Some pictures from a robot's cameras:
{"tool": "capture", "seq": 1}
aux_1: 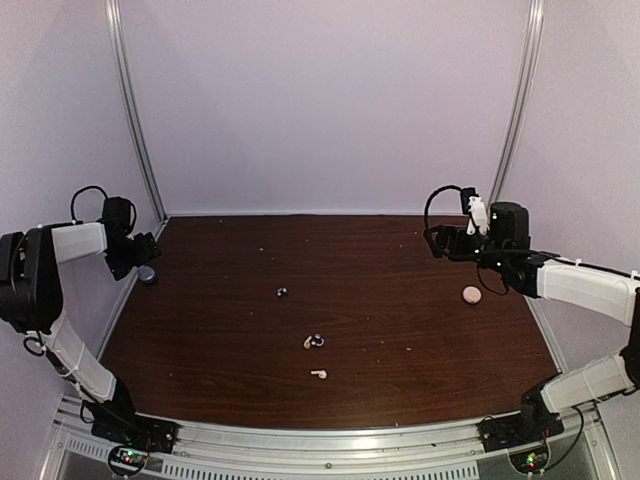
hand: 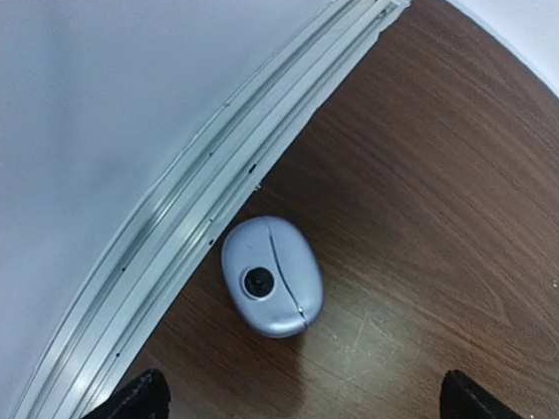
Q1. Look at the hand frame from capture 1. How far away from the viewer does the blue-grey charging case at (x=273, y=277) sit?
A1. Close to 0.158 meters.

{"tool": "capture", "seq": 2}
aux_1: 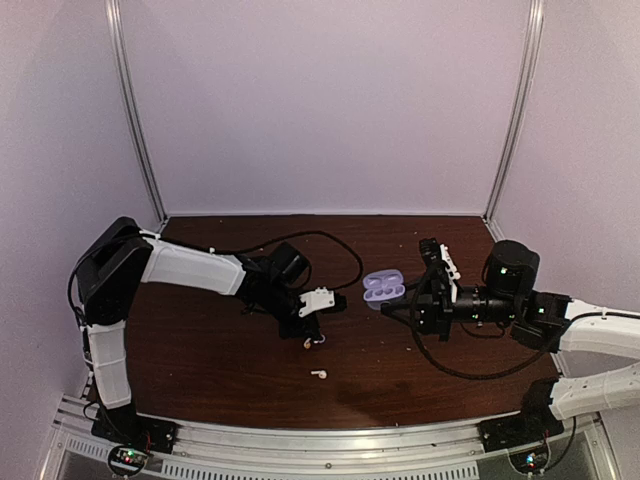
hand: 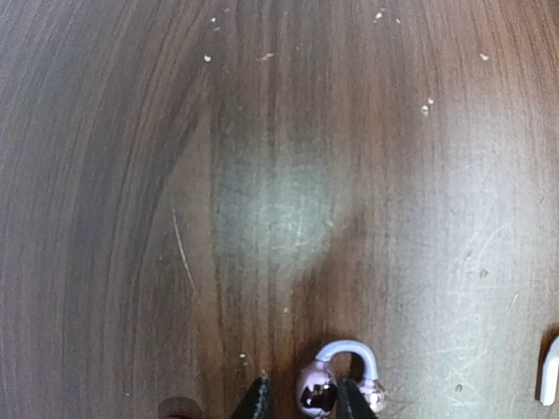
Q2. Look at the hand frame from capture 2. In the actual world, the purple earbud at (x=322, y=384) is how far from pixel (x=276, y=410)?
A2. The distance is about 0.022 meters.

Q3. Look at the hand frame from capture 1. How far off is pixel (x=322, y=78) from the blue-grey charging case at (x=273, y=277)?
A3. That's roughly 0.141 meters.

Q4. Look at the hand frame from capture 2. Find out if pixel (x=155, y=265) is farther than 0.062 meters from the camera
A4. yes

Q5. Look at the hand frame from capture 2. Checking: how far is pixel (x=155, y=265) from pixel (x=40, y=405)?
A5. I'd say 0.099 meters.

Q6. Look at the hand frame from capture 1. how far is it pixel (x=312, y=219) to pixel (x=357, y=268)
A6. Best guess: 0.039 meters.

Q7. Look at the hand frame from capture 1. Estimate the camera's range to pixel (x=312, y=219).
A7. Around 0.195 meters.

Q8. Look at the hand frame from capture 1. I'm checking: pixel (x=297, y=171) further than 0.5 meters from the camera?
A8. no

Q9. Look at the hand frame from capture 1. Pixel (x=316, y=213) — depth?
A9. It's 0.196 meters away.

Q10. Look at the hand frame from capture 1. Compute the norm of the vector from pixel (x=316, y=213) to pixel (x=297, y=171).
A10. Roughly 0.028 meters.

